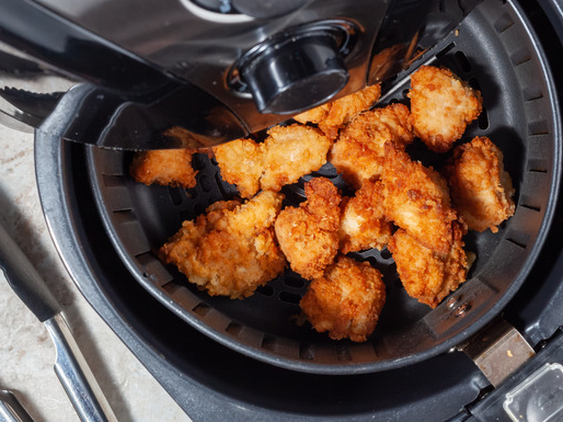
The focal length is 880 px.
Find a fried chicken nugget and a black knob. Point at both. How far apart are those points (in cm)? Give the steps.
Fried chicken nugget: at (229, 247), depth: about 47.2 cm
Black knob: at (294, 73), depth: about 33.2 cm
Gap in the image plane: about 8.5 cm
Depth gap = 47.2 - 33.2 = 14.0 cm
Total distance = sqrt(gap in the image plane^2 + depth gap^2) = sqrt(8.5^2 + 14.0^2) = 16.4 cm
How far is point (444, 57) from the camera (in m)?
0.506
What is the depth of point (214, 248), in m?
0.468
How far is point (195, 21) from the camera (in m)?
0.321
